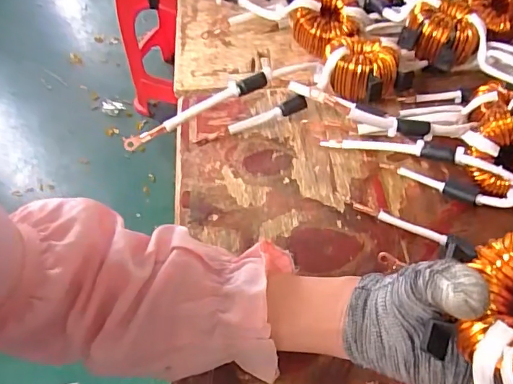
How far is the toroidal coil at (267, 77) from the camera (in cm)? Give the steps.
Opposite edges: (124, 142), (393, 87)
True size ≈ 28.6 cm
Size in pixels = √((393 - 124)² + (142 - 87)²) = 275 px
Focal length ≈ 450 px
Distance = focal length × true size / size in pixels = 450 × 28.6 / 275 = 46.8 cm
